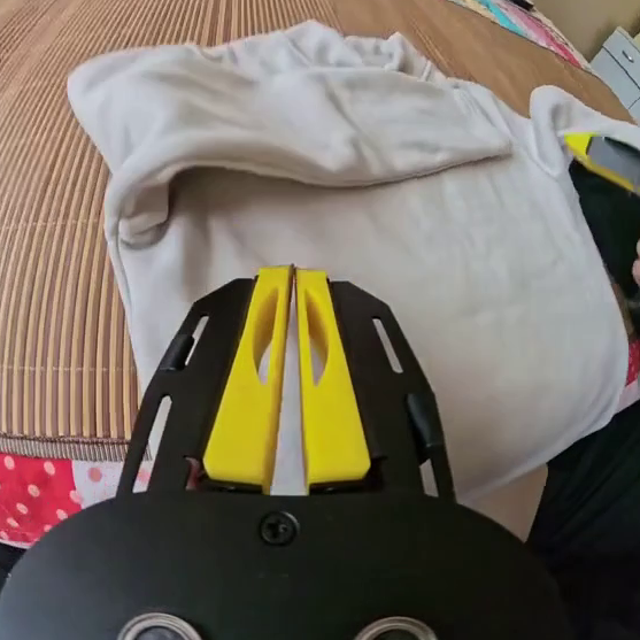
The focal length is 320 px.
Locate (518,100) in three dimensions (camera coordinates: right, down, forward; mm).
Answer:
(438, -447, 512)

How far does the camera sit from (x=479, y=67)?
1.682ft

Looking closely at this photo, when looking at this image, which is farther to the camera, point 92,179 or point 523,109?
point 523,109

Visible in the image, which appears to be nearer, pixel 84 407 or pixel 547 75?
pixel 84 407

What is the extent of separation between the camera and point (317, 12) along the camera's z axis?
417mm

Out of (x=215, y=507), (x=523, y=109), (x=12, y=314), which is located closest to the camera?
(x=215, y=507)

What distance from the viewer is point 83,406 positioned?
0.627ft

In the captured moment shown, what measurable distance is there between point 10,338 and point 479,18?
1.29 metres

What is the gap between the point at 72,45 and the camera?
26.8 cm

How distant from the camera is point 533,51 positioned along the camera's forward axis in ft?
2.27

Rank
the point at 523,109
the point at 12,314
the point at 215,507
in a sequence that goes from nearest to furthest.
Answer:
the point at 215,507 < the point at 12,314 < the point at 523,109

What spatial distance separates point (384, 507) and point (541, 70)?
1.16 metres

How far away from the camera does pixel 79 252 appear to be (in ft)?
0.71

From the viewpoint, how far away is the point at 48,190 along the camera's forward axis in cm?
21.7

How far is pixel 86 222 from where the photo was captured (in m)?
0.22

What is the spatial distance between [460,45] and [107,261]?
0.82 meters

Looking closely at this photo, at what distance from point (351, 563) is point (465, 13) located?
1199 mm

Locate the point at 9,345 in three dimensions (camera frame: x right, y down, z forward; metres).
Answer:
(-0.241, 0.029, 0.181)

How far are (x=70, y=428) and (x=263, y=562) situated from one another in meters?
0.22

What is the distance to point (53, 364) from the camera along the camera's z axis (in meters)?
0.19

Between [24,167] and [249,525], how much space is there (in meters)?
0.38

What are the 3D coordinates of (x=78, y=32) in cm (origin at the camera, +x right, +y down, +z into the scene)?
(-37.1, -43.2, 27.6)
